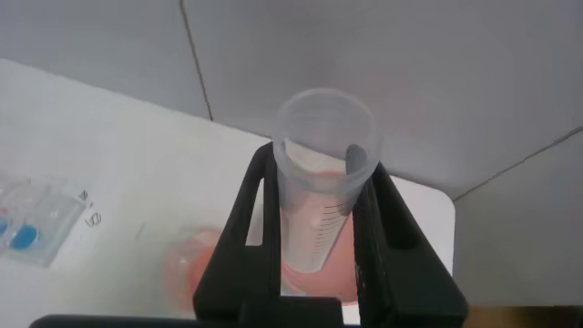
| distance camera to the spot at [400, 44] (cm) | 26 |
| estimated depth of the spot at [469, 250] (cm) | 50 |
| nearest to cam (the spot at [140, 59]|the spot at [434, 118]) | spot at [434, 118] |
| depth reading for the spot at [554, 67] (cm) | 24 |
| sensor-to-spot at [290, 22] distance (cm) | 27 |
| camera-to-spot at [425, 80] distance (cm) | 28 |
| the spot at [140, 59] to the spot at [434, 118] dist (cm) | 37 |
